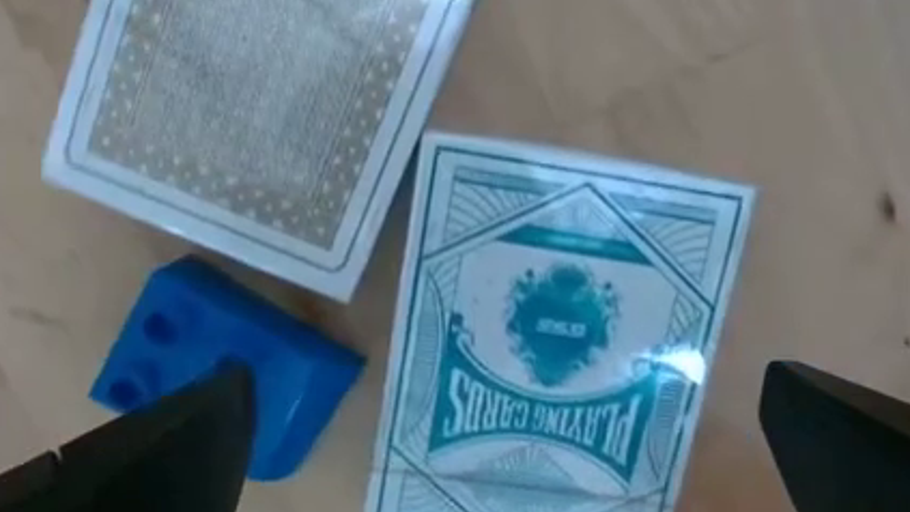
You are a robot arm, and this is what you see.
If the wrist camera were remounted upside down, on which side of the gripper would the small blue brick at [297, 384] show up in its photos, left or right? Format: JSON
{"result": "right"}
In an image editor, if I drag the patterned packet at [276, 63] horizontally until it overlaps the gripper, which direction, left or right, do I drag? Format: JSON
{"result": "right"}
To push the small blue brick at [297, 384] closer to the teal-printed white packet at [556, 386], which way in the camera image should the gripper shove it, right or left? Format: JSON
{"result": "right"}
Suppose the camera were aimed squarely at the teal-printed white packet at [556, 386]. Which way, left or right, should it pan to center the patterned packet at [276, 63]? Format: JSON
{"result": "left"}
